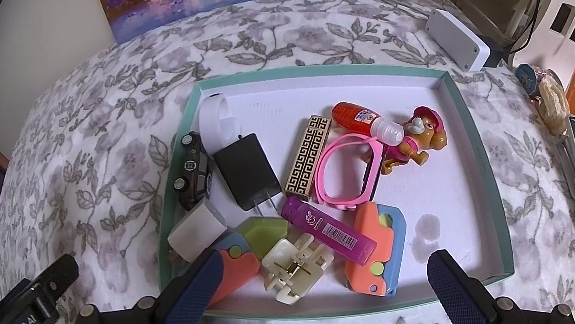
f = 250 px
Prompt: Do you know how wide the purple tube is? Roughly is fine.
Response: Close to 20 millimetres.

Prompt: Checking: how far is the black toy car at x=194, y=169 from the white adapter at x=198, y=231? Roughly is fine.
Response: I'd say 59 millimetres.

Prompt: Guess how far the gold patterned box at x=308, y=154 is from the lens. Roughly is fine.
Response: Close to 210 millimetres.

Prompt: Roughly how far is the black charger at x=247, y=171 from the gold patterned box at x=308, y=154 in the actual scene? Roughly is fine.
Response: 53 millimetres or so.

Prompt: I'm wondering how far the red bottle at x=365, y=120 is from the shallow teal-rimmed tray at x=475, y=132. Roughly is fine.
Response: I'd say 120 millimetres.

